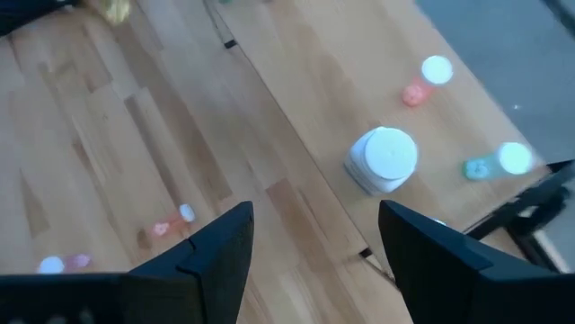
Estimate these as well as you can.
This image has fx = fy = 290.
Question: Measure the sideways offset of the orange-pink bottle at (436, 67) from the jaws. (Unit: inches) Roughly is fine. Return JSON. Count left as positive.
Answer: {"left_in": -4}

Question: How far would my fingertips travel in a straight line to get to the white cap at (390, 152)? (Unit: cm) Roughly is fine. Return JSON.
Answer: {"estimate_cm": 12}

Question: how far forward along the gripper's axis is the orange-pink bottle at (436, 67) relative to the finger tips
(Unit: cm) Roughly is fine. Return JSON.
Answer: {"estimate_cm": 17}

